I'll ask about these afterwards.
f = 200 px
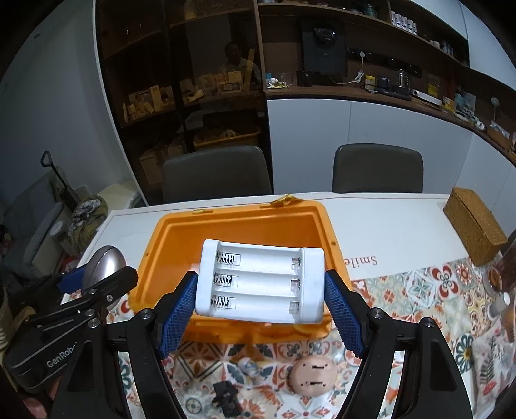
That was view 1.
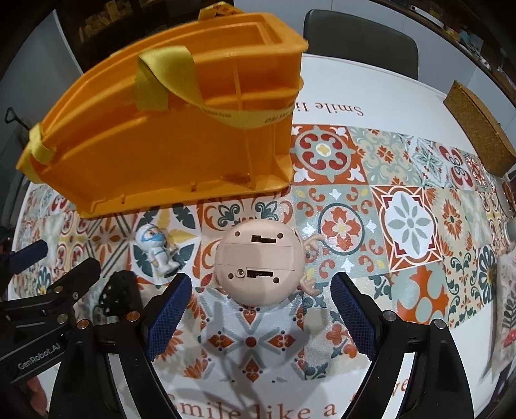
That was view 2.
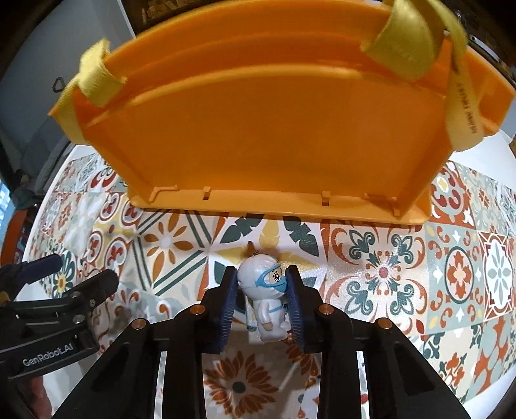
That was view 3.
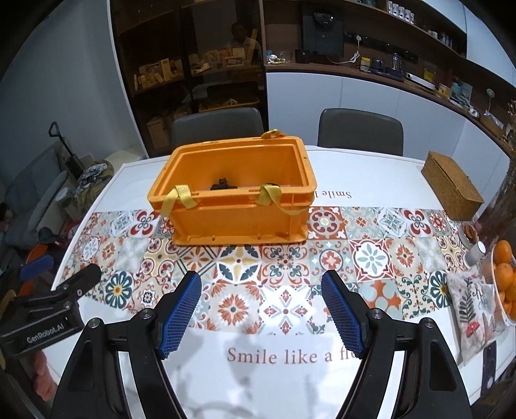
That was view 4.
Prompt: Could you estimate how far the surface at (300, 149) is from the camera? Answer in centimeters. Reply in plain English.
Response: Judging by eye, the surface at (300, 149) is 37.8 centimetres from the camera.

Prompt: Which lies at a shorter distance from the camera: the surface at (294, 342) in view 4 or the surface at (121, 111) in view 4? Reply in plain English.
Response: Of the surface at (294, 342) in view 4 and the surface at (121, 111) in view 4, the shallower in depth is the surface at (294, 342) in view 4.

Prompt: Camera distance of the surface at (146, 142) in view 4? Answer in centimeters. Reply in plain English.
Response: Looking through the camera, the surface at (146, 142) in view 4 is about 113.0 centimetres away.

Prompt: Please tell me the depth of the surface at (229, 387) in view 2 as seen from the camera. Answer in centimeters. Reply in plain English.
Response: The distance from the camera to the surface at (229, 387) in view 2 comes out to 13.3 centimetres.

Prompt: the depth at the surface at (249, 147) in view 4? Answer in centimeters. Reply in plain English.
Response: The camera sees the surface at (249, 147) in view 4 at a depth of 42.3 centimetres.

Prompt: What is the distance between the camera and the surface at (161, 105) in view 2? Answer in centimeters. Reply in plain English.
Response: The image puts the surface at (161, 105) in view 2 at a depth of 8.3 centimetres.

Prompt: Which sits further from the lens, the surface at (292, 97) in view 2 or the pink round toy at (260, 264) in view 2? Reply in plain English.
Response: Of the two, the pink round toy at (260, 264) in view 2 and the surface at (292, 97) in view 2, the farther is the pink round toy at (260, 264) in view 2.

